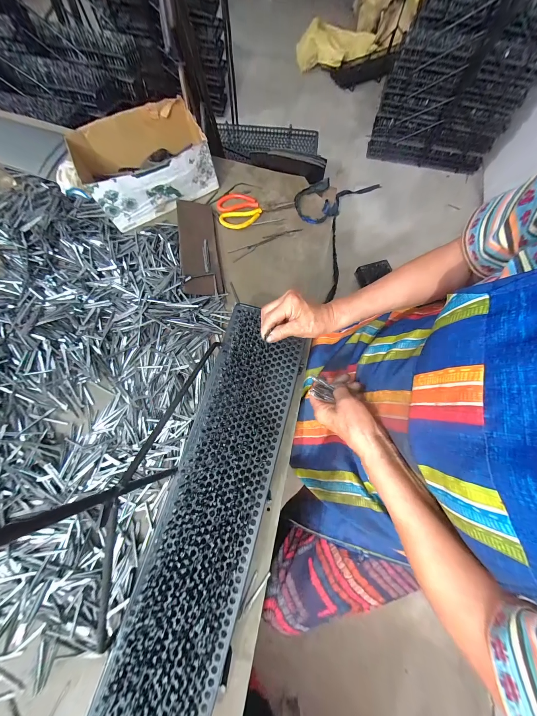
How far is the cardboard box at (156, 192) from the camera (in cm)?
57.3
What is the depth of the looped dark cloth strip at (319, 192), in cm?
60.6
